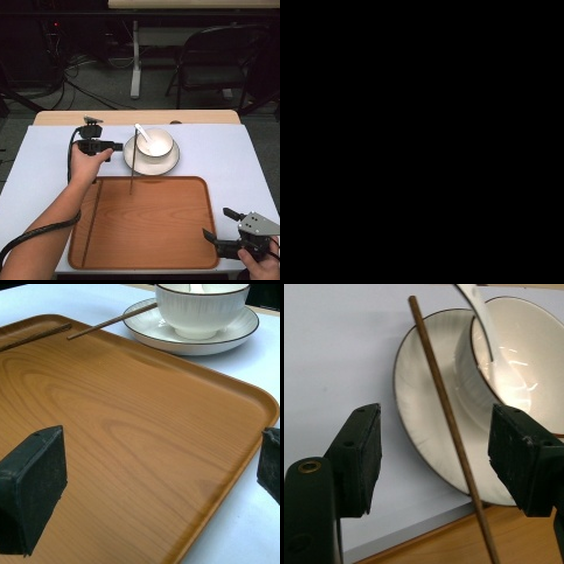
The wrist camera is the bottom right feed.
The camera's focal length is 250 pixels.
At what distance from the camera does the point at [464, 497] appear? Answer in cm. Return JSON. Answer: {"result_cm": 20.3}
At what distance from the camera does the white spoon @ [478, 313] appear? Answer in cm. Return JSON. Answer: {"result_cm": 16.6}
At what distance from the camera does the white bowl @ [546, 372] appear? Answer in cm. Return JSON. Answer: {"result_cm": 21.7}
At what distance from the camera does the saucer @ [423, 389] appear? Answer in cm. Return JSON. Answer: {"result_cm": 21.4}
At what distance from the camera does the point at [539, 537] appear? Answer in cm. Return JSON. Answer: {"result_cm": 20.8}
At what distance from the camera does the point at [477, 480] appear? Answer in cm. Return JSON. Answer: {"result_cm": 19.5}
